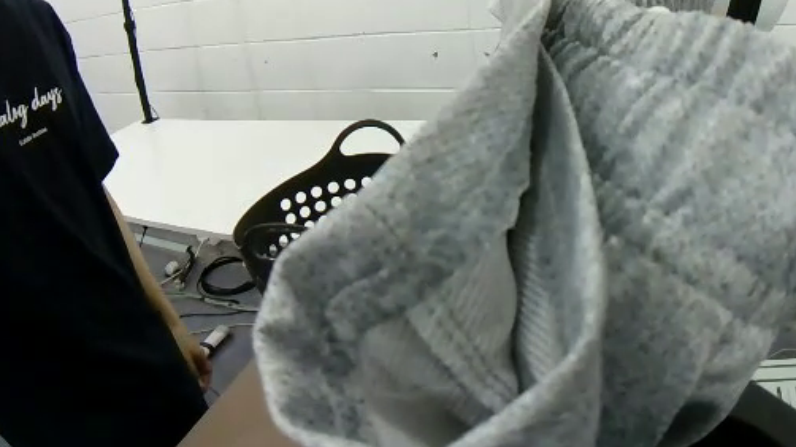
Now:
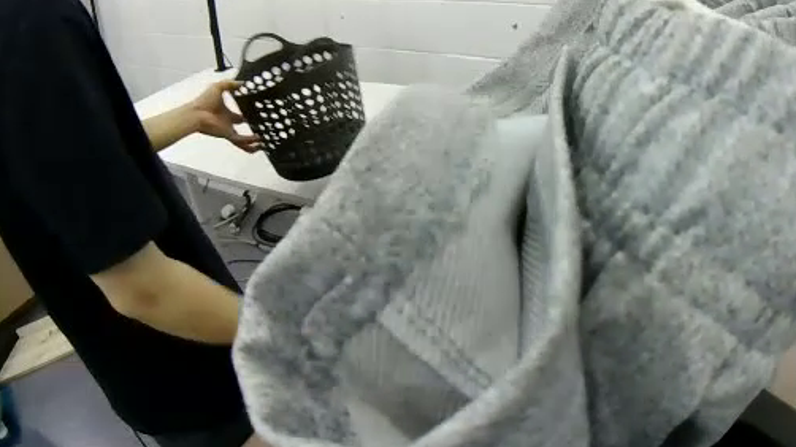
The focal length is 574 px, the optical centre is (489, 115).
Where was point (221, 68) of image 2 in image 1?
[148, 120]
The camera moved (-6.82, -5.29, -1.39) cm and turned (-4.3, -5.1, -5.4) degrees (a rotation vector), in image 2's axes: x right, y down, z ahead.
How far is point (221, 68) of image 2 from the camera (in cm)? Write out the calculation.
Match in image 1: (148, 120)
Lens distortion: too large to triangulate
Depth ≈ 171.5 cm
